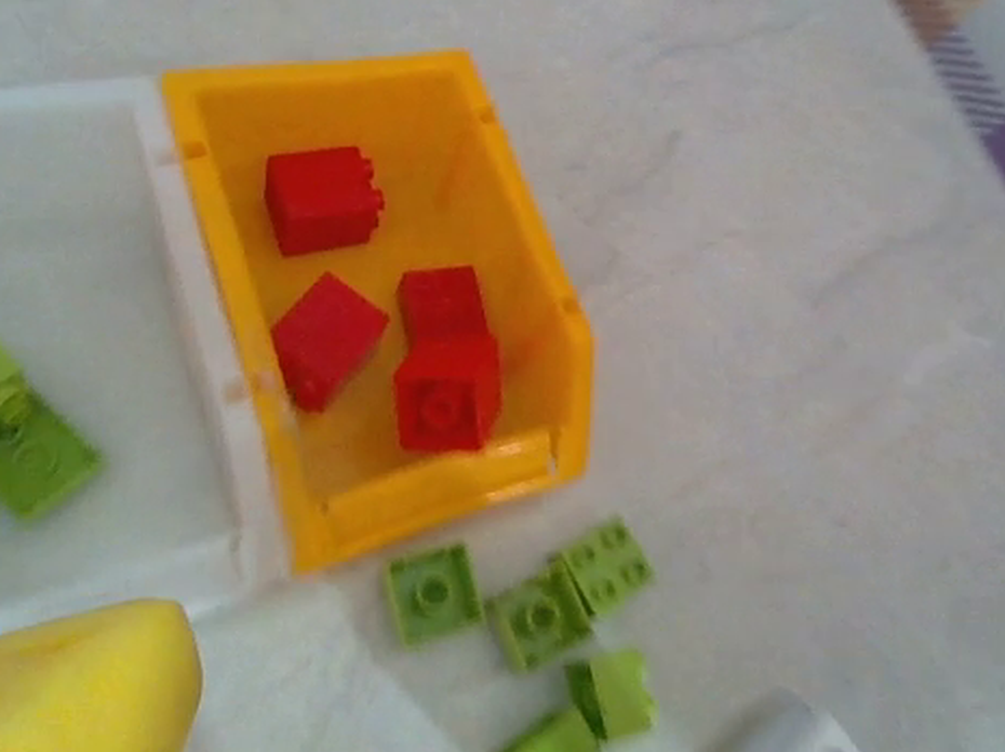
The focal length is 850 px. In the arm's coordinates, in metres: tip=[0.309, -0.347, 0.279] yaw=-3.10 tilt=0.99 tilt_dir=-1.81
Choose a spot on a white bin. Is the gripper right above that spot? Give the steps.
White bin: at (63, 212)
Spot straight below the gripper: (337, 726)
Offset right in the image ≈ -0.132 m
Offset up in the image ≈ 0.181 m
Image right, in the arm's axes = (cos(yaw), sin(yaw)) = (cos(-3.10), sin(-3.10)) = (-0.999, -0.042)
Image up, in the arm's axes = (-sin(yaw), cos(yaw)) = (0.042, -0.999)
Move = offset right × image right + offset up × image up = -0.132 × (-0.999, -0.042) + 0.181 × (0.042, -0.999) = (0.139, -0.175) m
Target = tip + move = (0.309, -0.347) + (0.139, -0.175) = (0.448, -0.522) m
Distance to move = √(0.139² + (-0.175)²) = 0.223 m
Lined up (within 0.02 m)? 0.223 ≥ 0.02, so no
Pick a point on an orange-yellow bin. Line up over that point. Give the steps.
Orange-yellow bin: at (530, 245)
Spot straight below the gripper: (337, 726)
Offset right in the image ≈ 0.040 m
Offset up in the image ≈ 0.167 m
Image right, in the arm's axes = (cos(yaw), sin(yaw)) = (cos(-3.10), sin(-3.10)) = (-0.999, -0.042)
Image up, in the arm's axes = (-sin(yaw), cos(yaw)) = (0.042, -0.999)
Move = offset right × image right + offset up × image up = 0.040 × (-0.999, -0.042) + 0.167 × (0.042, -0.999) = (-0.033, -0.169) m
Target = tip + move = (0.309, -0.347) + (-0.033, -0.169) = (0.276, -0.516) m
Distance to move = √((-0.033)² + (-0.169)²) = 0.172 m
Lined up already (within 0.02 m)? 0.172 ≥ 0.02, so no
